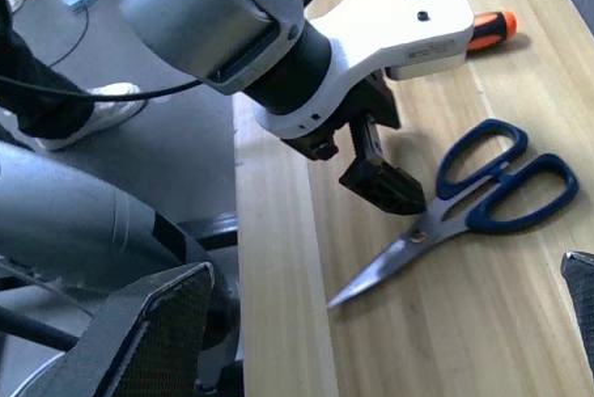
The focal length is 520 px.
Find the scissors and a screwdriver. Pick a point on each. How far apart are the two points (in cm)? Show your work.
Scissors: at (432, 229), depth ≈ 33.2 cm
Screwdriver: at (496, 26), depth ≈ 39.1 cm
Gap across the image ≈ 16.7 cm
Depth gap = 39.1 - 33.2 = 5.9 cm
Straight-line distance = sqrt(gap across the image^2 + depth gap^2) = sqrt(16.7^2 + 5.9^2) = 17.7 cm
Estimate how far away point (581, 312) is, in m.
0.098
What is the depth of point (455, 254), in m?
0.322
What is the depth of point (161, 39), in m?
0.230
